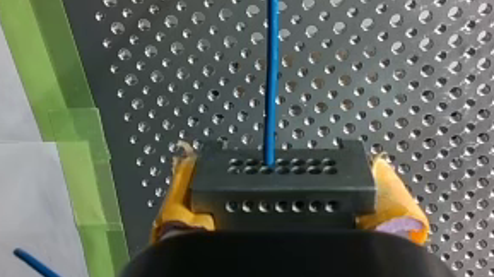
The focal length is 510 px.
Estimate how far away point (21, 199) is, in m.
0.442
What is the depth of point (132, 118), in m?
0.405
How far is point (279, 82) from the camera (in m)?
0.387
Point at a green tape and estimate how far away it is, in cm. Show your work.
Position in the image: (45, 58)
Edge pixels: (26, 93), (83, 75)
Apparent size = sqrt((83 - 26)^2 + (93 - 75)^2) = 60 px
Physical size: about 4.9 cm
Depth = focal length * physical size / apparent size = 510 * 4.9 / 60 = 41.6 cm
